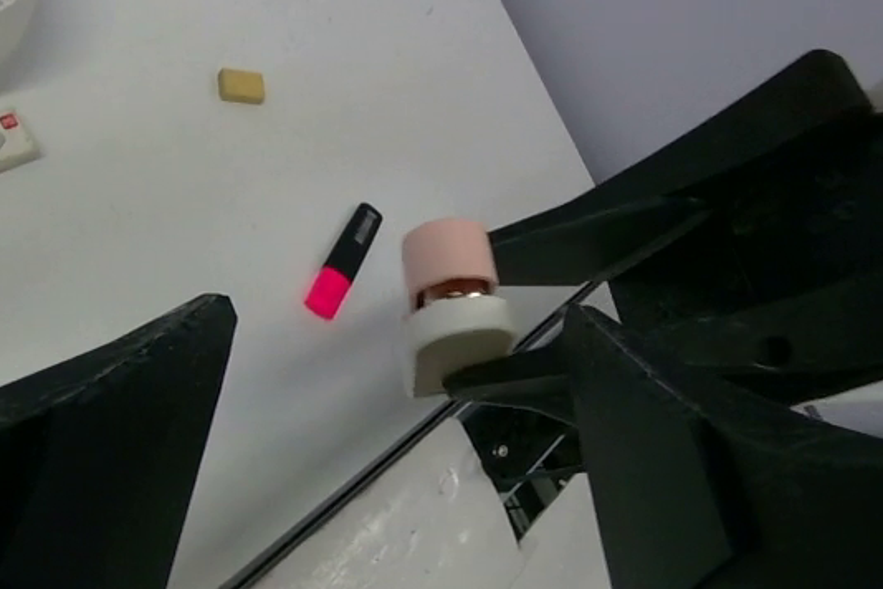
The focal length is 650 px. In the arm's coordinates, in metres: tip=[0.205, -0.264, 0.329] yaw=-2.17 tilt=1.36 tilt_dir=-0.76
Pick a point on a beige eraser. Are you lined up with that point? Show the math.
Beige eraser: at (238, 86)
Spot straight below the gripper: (86, 441)
Error right in the picture ~ 0.051 m
Error up in the picture ~ 0.264 m
Picture right, in the arm's axes = (cos(yaw), sin(yaw)) = (cos(-2.17), sin(-2.17)) = (-0.564, -0.826)
Picture up, in the arm's axes = (-sin(yaw), cos(yaw)) = (0.826, -0.564)
Move = error right * picture right + error up * picture up = 0.051 * (-0.564, -0.826) + 0.264 * (0.826, -0.564) = (0.189, -0.191) m
Target = tip + move = (0.205, -0.264) + (0.189, -0.191) = (0.394, -0.455) m
Length of the move = sqrt(0.189**2 + (-0.191)**2) = 0.269 m
Lined up (within 0.02 m)? 0.269 >= 0.02, so no
